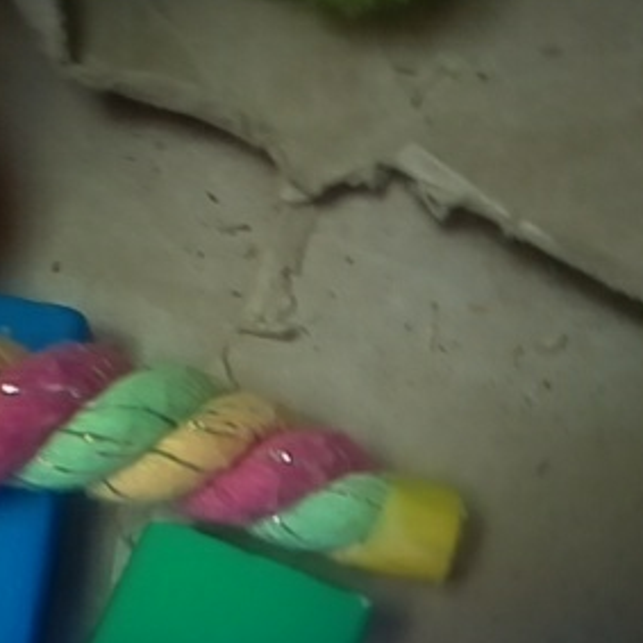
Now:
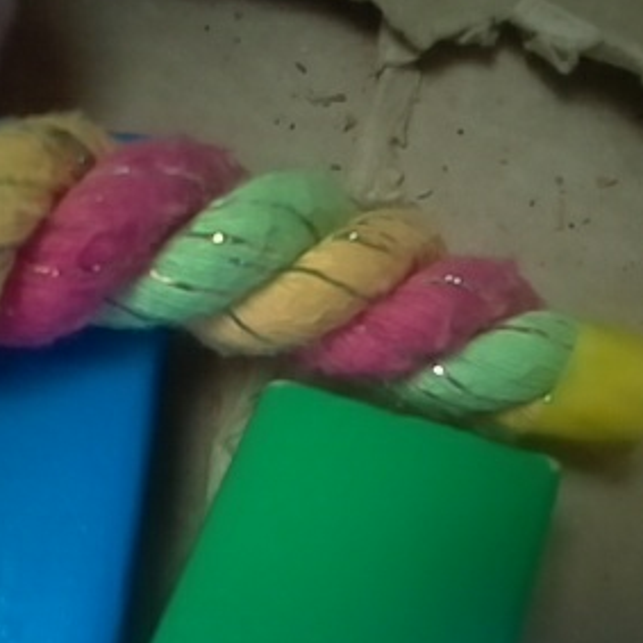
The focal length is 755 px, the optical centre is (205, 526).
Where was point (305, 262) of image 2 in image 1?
[162, 446]
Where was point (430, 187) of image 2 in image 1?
[317, 312]
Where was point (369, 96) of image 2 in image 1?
[270, 227]
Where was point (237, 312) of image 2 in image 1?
[109, 480]
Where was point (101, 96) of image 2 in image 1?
[34, 225]
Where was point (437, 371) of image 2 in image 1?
[275, 520]
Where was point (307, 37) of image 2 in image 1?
[215, 165]
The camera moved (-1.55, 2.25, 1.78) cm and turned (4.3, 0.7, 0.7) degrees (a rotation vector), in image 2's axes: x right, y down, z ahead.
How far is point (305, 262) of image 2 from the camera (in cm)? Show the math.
Same point in image 1: (162, 446)
Lens distortion: small
Without the rotation = (162, 446) rotated by (-4.3, -0.7, -0.7) degrees = (152, 503)
Shift in y = 503 - 262 = 241 px
Pixels from centre = 503 - 526 = -23 px
Depth = (focal length · move down - pixels from centre · move ahead) / shift = (755 · 2.25 - (-23) · 1.78) / 241 = (1698.75 - (-40.94)) / 241 = 1739.69 / 241 = 7.2 cm
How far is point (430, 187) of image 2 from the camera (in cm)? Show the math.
Same point in image 1: (317, 312)
Lens distortion: too large to triangulate
Depth ≈ 10.4 cm
